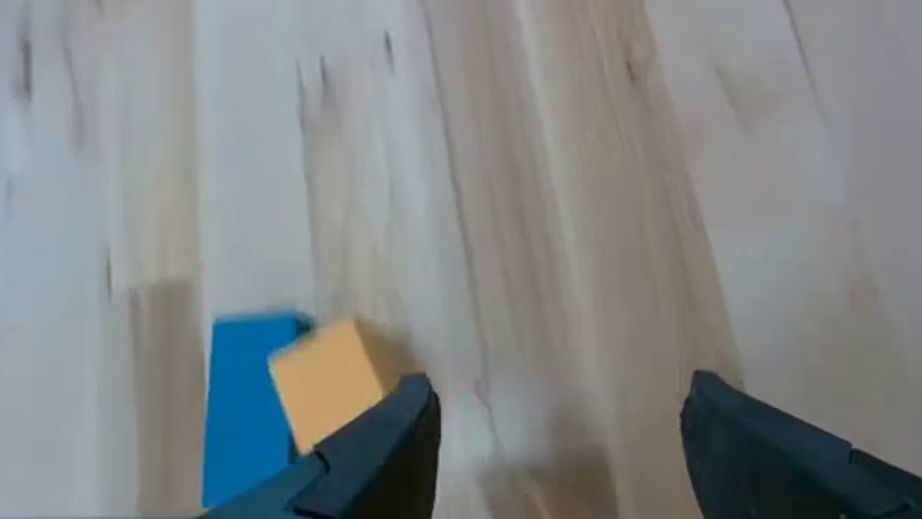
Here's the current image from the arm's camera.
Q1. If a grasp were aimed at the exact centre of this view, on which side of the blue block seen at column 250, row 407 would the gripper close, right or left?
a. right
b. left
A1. a.

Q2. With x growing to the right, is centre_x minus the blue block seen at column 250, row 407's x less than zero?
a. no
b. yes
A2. a.

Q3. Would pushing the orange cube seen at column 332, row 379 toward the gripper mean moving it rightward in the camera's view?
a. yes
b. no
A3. a.

